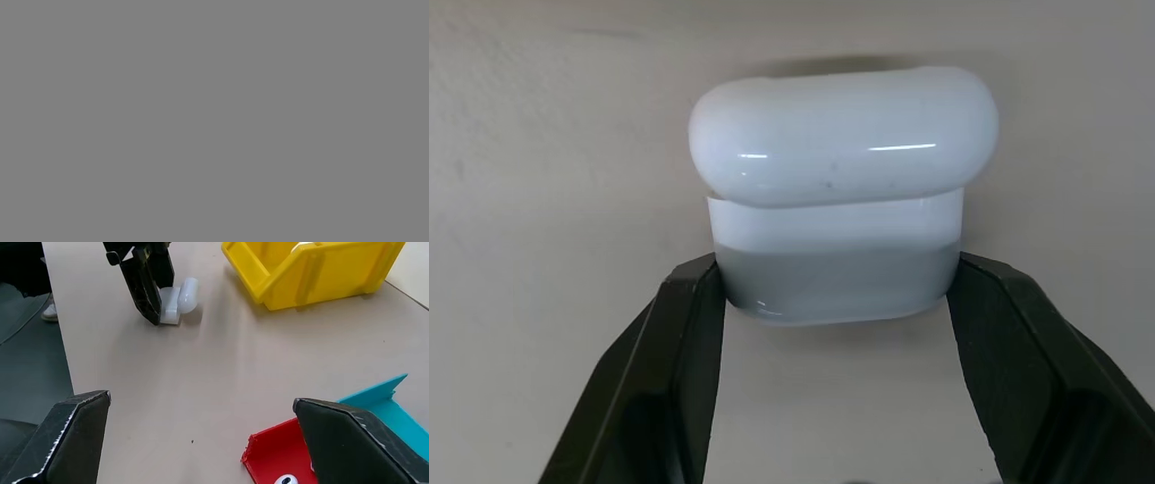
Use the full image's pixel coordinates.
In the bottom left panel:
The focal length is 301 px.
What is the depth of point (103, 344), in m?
0.304
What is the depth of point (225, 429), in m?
0.237
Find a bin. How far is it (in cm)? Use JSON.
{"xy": [323, 264], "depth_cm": 28.6}
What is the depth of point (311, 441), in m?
0.092
